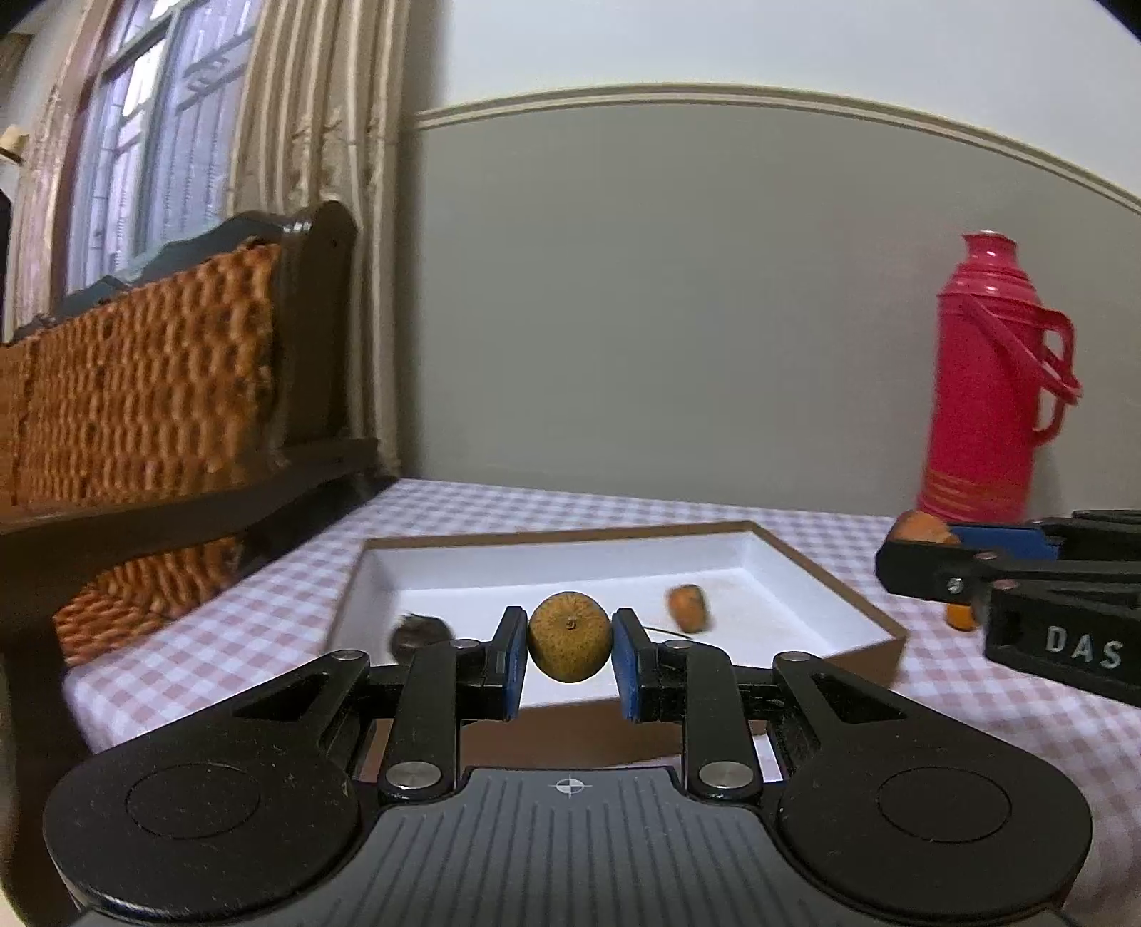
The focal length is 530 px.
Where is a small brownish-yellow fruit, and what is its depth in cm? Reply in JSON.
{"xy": [568, 629], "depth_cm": 13.7}
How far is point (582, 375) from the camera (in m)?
0.69
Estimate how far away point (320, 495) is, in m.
0.61
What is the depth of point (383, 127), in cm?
59.7
